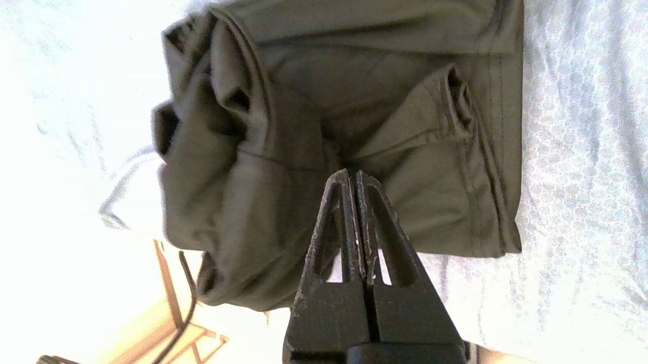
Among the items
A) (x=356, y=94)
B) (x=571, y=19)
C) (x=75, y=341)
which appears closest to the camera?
(x=571, y=19)

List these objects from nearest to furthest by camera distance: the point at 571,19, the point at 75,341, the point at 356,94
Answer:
the point at 571,19, the point at 356,94, the point at 75,341

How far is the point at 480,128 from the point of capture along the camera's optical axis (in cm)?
21.1

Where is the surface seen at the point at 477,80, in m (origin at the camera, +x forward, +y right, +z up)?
(0.207, 0.097, 0.066)

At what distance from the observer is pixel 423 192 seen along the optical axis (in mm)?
243

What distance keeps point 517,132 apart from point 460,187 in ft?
0.164

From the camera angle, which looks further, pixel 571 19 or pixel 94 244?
pixel 94 244

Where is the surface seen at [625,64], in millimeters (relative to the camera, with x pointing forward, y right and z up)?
(177, 165, 66)

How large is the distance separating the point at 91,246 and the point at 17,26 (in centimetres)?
114.0

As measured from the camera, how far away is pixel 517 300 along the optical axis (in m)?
0.255

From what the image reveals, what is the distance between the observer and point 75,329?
1350 millimetres

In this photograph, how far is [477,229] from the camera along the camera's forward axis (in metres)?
0.232

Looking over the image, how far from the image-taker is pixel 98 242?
4.556 feet

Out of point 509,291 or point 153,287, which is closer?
point 509,291

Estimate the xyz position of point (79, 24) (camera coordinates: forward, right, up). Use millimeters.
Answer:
(406, -309, 202)

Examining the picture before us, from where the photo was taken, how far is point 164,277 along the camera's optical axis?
161.9 cm

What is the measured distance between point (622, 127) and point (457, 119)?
9.1cm

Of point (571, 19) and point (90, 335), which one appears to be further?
point (90, 335)

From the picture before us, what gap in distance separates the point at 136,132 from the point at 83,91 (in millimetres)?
122

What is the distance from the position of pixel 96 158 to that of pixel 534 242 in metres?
0.552

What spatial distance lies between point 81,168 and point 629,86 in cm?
64.9

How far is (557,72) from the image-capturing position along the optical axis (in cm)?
19.2

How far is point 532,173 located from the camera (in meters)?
0.216
